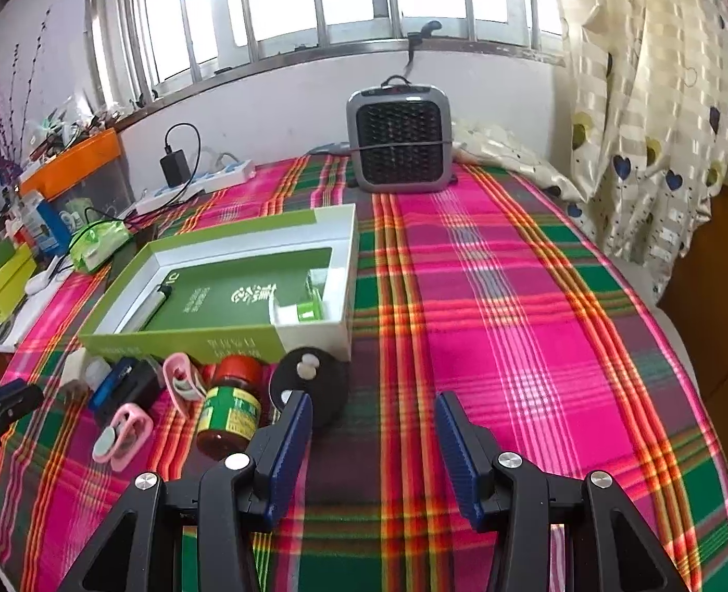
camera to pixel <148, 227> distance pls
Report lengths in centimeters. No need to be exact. 41
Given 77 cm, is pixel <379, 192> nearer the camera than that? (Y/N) Y
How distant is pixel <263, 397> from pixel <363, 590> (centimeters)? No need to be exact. 12
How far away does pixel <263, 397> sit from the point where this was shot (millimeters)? 175
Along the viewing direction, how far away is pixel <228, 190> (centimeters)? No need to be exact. 49
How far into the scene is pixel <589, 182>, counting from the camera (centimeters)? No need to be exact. 42
